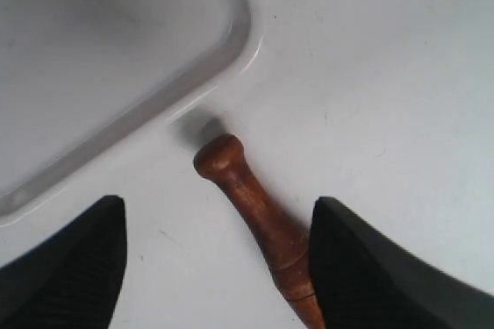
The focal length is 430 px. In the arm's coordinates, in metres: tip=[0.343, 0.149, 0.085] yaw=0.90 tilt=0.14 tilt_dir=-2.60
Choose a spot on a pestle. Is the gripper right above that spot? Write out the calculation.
Pestle: at (257, 207)
Going straight down, the gripper lands at: (238, 150)
Gap right in the picture ≈ 0.011 m
Gap up in the picture ≈ -0.026 m
Picture right, in the arm's axes = (cos(yaw), sin(yaw)) = (cos(0.90), sin(0.90)) = (0.622, 0.783)
Picture up, in the arm's axes = (-sin(yaw), cos(yaw)) = (-0.783, 0.622)
Move = gap right * picture right + gap up * picture up = 0.011 * (0.622, 0.783) + (-0.026) * (-0.783, 0.622) = (0.027, -0.008) m
Goal = tip + move = (0.343, 0.149) + (0.027, -0.008) = (0.370, 0.141) m
Distance to move = sqrt(0.027^2 + (-0.008)^2) = 0.028 m
Lined up (within 0.02 m)? 0.028 >= 0.02, so no
